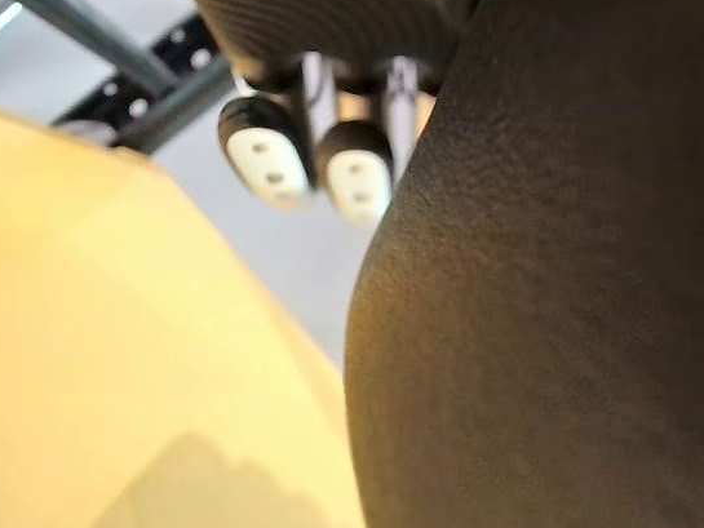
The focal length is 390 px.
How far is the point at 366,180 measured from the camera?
0.116 meters

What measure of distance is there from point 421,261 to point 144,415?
9.3cm

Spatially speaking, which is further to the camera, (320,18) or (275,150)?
(275,150)

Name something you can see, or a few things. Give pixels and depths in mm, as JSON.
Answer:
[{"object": "shelf", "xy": [89, 377], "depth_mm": 109}]

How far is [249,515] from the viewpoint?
0.109 m

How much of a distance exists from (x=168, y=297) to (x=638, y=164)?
156 millimetres

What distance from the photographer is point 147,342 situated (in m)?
0.132

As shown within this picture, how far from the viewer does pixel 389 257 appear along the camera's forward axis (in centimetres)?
7.3

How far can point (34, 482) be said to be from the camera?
0.276 feet

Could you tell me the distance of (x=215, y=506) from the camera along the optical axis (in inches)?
4.14

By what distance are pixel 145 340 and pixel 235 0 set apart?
10.1cm

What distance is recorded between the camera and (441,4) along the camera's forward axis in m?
0.080

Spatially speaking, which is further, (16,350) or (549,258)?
(16,350)

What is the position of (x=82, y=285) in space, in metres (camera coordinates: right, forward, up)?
(-0.083, 0.130, -0.007)

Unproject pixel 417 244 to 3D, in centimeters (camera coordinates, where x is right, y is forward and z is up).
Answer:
(1.2, 6.6, 0.3)

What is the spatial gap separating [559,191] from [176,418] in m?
0.118

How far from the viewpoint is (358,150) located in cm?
11.0

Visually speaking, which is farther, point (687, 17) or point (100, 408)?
point (100, 408)
